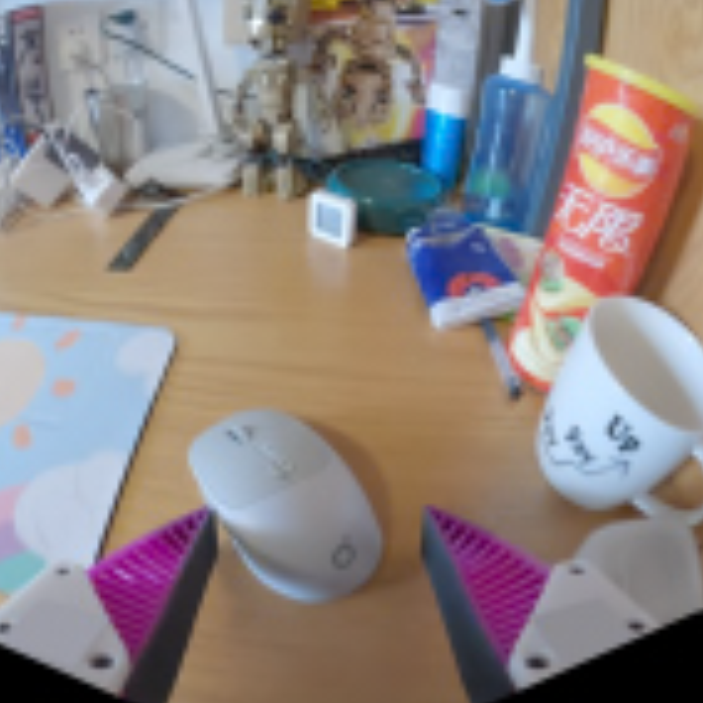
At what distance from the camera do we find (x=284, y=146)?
41.1 cm

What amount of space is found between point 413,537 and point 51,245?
0.439 metres

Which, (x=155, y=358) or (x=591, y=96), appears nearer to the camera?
(x=591, y=96)

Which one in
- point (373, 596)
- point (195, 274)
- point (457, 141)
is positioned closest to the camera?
point (373, 596)

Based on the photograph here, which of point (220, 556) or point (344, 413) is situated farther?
point (344, 413)

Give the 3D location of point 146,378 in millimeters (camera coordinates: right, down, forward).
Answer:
(-131, 18, 257)

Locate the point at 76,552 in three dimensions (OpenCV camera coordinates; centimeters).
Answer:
(-13.7, 10.4, 17.0)

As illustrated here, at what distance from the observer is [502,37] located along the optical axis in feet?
1.225

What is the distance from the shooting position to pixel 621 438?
16.6 centimetres

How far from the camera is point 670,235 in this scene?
0.213m

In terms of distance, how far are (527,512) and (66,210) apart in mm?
562

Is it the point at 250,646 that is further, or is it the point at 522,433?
the point at 522,433

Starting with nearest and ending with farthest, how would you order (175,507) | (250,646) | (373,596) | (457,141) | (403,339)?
(250,646) → (373,596) → (175,507) → (403,339) → (457,141)

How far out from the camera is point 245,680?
5.59 inches

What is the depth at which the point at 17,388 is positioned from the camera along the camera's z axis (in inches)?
9.35

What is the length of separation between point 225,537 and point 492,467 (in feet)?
0.492

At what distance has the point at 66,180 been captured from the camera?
0.430 metres

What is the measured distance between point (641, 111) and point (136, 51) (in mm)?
582

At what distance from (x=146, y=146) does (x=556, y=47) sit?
51.6 cm

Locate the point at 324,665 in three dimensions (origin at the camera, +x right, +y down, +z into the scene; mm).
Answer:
(-8, 137, 152)

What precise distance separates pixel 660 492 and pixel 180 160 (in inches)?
23.00

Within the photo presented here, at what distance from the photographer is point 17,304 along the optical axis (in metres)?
0.301

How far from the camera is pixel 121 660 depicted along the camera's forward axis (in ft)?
0.195
